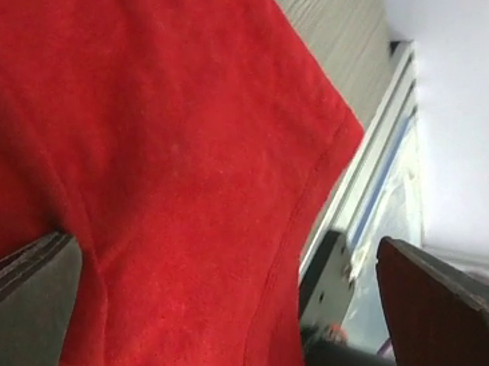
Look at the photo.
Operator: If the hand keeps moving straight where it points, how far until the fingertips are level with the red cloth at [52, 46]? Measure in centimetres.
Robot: ~3.0cm
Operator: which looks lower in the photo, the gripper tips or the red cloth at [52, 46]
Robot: the gripper tips
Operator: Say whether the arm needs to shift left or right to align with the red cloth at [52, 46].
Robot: left
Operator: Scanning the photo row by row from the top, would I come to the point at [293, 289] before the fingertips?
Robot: no
